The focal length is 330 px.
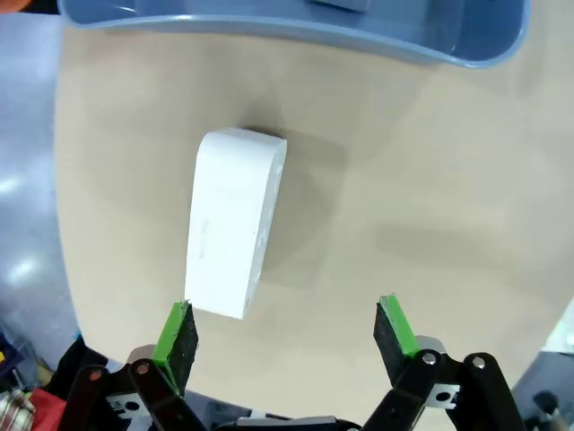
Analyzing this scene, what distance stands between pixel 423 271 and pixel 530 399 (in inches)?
71.51

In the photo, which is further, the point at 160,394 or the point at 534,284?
the point at 534,284

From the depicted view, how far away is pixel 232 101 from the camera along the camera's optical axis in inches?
9.55

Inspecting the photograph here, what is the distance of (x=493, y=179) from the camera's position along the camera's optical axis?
232 mm

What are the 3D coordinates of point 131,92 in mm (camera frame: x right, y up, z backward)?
(-137, 113, -250)

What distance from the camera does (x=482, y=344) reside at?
0.294 metres

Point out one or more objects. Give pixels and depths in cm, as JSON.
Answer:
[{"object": "clock", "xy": [235, 220], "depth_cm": 20.4}]

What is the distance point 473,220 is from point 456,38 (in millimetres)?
150

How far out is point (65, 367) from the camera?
1.107 metres

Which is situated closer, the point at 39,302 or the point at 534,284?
the point at 534,284

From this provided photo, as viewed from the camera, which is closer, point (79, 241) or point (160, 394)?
point (160, 394)

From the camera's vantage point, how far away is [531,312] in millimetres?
271

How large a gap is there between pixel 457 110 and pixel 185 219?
250 mm

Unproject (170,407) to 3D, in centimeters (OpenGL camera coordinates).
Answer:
(-3.2, -5.2, -7.6)

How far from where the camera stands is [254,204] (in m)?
0.199

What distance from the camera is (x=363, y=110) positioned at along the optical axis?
231 mm

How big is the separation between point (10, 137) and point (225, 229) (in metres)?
1.920

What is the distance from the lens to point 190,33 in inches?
8.82
